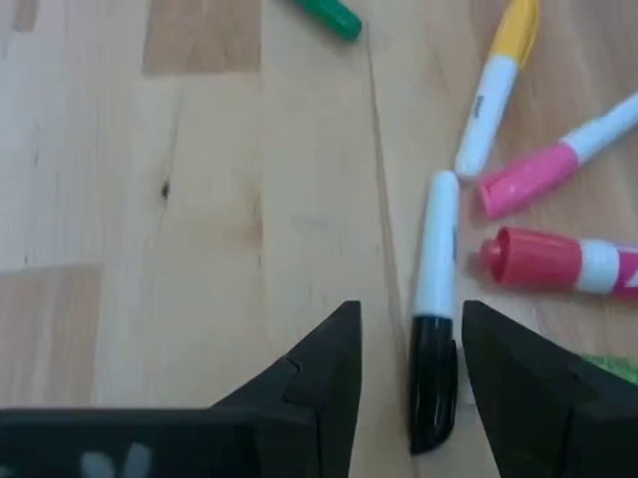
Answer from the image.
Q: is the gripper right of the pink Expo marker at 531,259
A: No
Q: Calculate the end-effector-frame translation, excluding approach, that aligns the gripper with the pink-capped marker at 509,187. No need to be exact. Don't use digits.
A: Four centimetres right / two centimetres up
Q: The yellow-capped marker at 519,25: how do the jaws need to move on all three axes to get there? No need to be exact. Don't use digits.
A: Five centimetres right / eight centimetres up / nine centimetres forward
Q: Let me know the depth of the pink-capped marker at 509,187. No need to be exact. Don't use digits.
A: Fourteen centimetres
